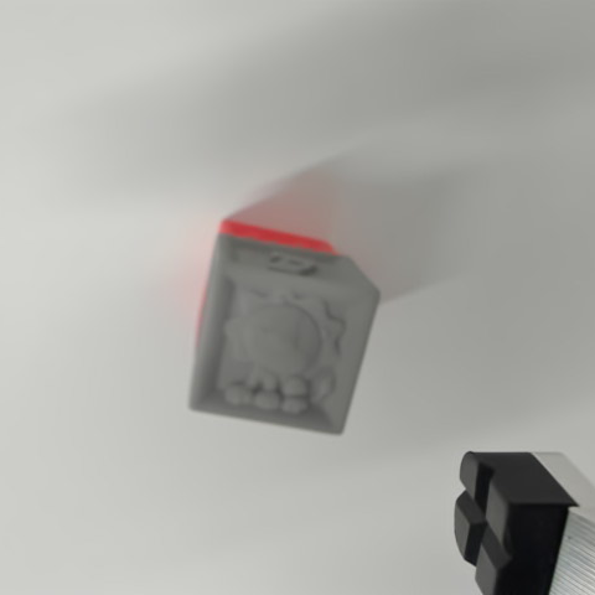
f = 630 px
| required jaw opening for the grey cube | 5.6cm |
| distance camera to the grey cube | 21.0cm |
